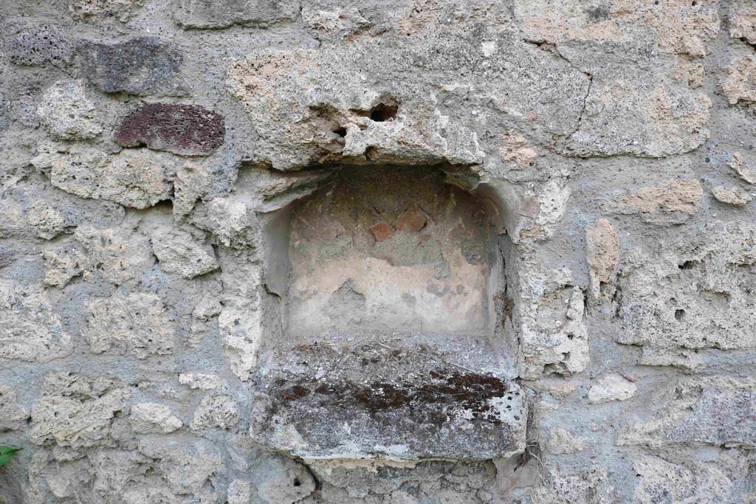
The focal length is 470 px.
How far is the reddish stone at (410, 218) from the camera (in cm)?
150.0
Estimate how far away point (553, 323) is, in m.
1.235
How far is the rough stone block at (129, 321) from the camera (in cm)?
127.6
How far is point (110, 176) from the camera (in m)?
1.223
